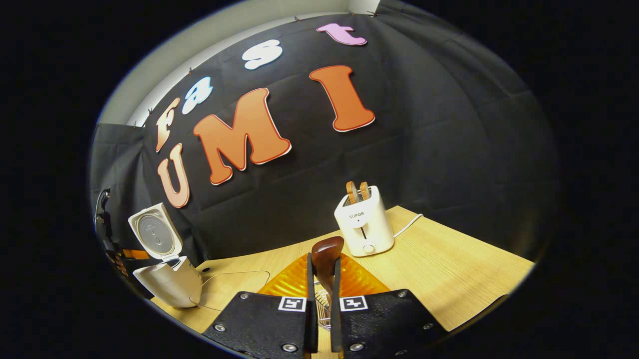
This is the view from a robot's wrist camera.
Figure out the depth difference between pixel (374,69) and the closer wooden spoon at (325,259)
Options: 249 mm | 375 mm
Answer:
375 mm
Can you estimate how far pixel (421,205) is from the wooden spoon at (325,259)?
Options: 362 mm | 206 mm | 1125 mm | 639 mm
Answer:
639 mm
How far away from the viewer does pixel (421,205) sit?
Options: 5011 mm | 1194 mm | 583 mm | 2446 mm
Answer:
583 mm
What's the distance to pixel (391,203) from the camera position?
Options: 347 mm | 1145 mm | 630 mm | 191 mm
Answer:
630 mm
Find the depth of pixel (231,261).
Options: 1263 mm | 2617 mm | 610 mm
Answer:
610 mm
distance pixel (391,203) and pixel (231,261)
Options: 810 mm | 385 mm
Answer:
810 mm
